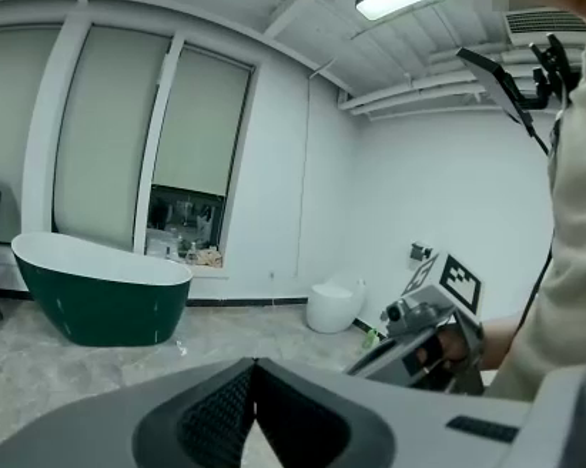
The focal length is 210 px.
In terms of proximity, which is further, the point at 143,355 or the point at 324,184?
the point at 324,184

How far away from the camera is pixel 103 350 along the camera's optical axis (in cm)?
95.3

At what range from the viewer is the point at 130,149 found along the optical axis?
1.503 metres

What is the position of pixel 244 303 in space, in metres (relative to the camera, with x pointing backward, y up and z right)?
(-2.248, -0.764, -0.520)

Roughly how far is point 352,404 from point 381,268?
247.1 centimetres

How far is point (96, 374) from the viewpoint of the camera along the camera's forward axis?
0.762 metres

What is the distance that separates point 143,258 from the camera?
1.464 metres

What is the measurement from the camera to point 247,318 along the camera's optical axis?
2010 mm

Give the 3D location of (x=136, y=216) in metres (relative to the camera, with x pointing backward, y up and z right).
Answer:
(-1.548, 0.183, -1.327)

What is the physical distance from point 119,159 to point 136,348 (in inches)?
62.30

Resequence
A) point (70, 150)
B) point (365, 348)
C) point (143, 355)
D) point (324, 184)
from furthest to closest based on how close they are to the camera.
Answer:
point (324, 184)
point (365, 348)
point (70, 150)
point (143, 355)

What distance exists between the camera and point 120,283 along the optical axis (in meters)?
0.958

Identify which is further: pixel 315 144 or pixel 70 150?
pixel 315 144

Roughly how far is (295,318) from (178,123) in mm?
2325

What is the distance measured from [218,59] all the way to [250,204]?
153.2cm

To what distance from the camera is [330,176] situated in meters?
2.595

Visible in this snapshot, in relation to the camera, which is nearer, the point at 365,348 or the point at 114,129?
the point at 114,129

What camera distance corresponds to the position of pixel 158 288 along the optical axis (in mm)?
1122

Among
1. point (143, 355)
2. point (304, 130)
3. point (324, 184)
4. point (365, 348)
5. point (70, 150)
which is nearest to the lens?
point (143, 355)

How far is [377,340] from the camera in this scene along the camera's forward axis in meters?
2.022

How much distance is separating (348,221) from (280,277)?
43.54 inches

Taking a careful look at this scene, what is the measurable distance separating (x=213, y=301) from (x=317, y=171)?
183.9 cm

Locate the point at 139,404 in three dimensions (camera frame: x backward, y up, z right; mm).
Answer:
(-52, -63, -55)
